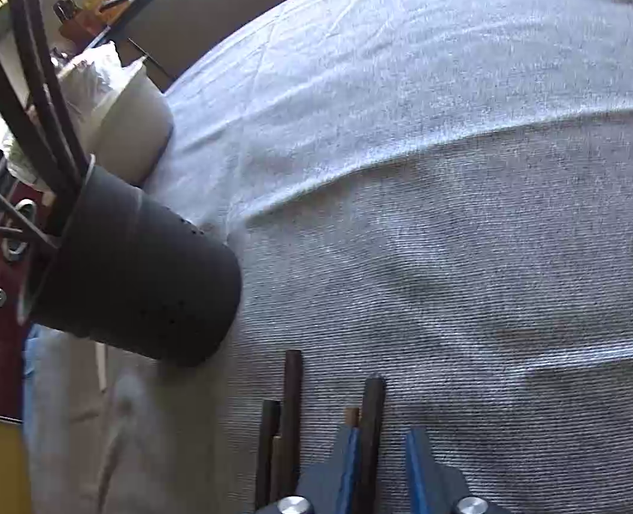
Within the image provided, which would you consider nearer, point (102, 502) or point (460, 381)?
point (460, 381)

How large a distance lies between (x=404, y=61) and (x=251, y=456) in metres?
0.246

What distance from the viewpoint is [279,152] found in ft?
0.759

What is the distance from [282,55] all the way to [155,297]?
265 mm

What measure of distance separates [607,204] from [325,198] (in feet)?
0.435

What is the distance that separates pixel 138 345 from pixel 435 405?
13.9 cm

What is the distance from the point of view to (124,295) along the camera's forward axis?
5.57 inches

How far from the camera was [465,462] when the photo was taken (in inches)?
4.01

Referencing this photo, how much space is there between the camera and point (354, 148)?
19.6 cm

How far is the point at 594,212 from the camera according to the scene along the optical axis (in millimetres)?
114

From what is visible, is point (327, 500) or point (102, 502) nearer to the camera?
point (327, 500)

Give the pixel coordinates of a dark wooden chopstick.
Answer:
[366,456]

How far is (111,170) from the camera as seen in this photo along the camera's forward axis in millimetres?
319

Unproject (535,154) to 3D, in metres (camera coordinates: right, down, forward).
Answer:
(0.093, -0.051, 0.139)

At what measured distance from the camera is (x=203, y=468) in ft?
0.527

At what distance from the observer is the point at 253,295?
187mm

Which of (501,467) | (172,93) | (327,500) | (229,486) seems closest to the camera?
(327,500)

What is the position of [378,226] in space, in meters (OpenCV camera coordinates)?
(0.027, -0.014, 0.163)
